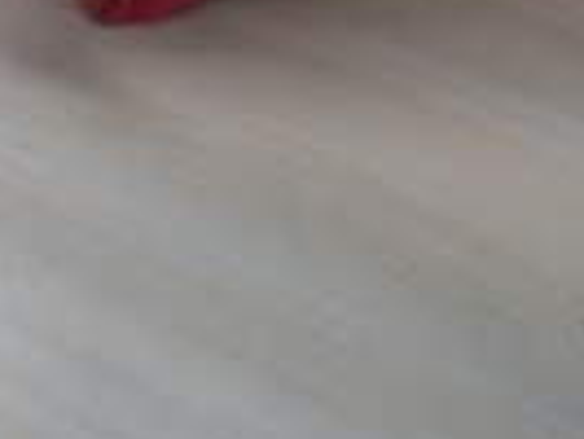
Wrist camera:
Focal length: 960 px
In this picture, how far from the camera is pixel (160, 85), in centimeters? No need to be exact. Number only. 18
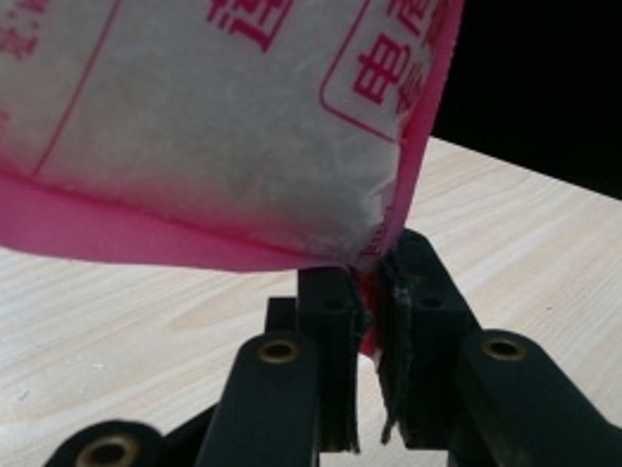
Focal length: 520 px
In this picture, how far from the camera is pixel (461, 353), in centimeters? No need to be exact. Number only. 7
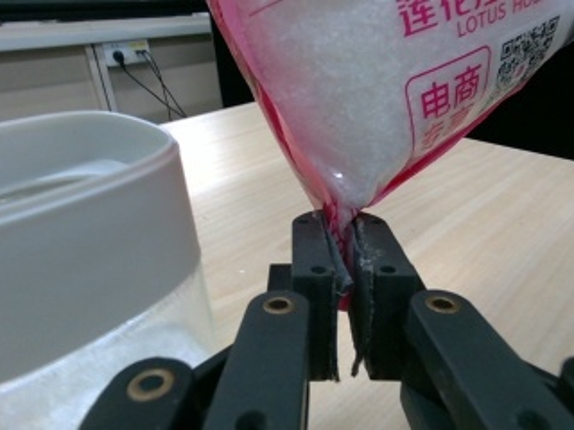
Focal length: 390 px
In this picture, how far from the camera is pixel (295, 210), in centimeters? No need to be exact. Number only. 29
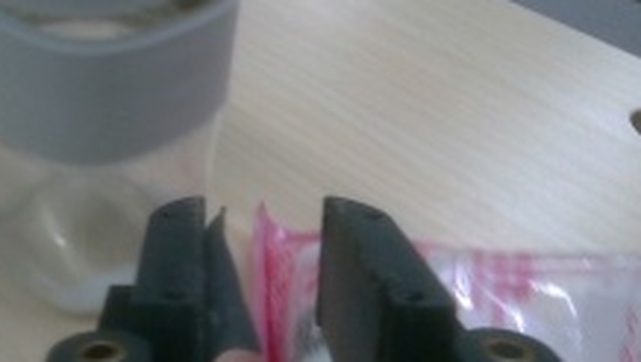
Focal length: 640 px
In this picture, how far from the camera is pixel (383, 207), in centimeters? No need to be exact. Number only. 29
